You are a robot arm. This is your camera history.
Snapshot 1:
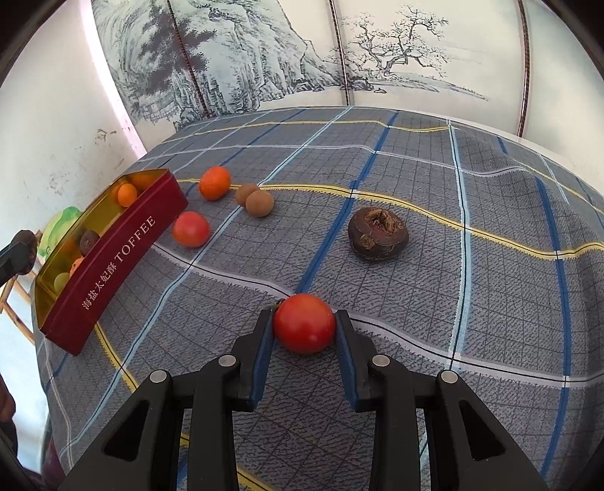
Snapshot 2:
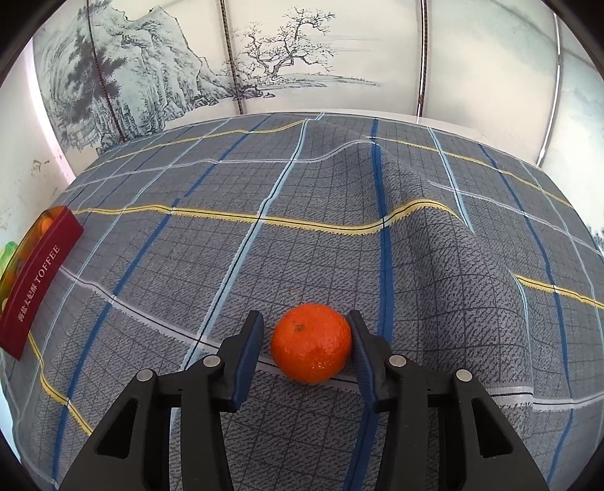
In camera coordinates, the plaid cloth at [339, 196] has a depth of 201 millimetres.
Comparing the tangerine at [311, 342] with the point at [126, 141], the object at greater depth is the point at [126, 141].
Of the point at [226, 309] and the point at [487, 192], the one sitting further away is the point at [487, 192].
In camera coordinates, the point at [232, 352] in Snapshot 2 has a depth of 81 millimetres.
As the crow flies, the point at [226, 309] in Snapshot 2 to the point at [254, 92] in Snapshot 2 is 618 millimetres.
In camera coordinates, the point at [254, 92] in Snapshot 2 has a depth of 514 millimetres.
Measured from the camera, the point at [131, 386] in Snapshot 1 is 112 millimetres away.
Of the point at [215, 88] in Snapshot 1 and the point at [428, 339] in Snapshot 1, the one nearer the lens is the point at [428, 339] in Snapshot 1.
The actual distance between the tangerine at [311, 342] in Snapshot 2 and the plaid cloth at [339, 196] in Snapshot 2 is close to 143 millimetres.
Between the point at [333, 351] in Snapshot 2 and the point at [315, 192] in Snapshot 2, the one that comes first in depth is the point at [333, 351] in Snapshot 2.
